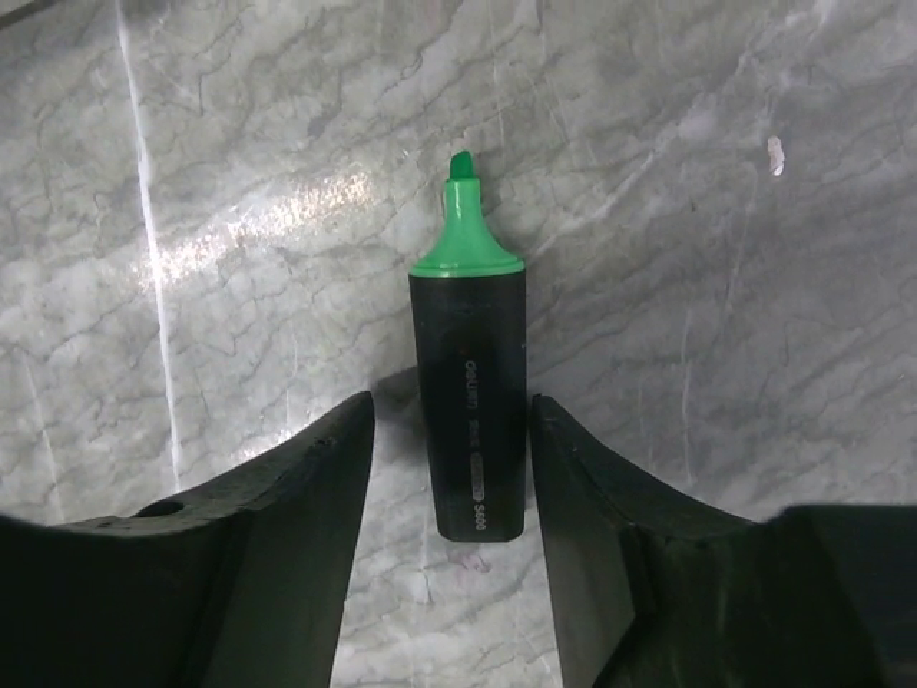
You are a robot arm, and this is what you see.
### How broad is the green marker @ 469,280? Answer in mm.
roughly 26 mm

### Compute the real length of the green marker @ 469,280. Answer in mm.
roughly 98 mm

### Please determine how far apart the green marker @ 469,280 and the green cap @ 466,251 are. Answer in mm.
roughly 7 mm

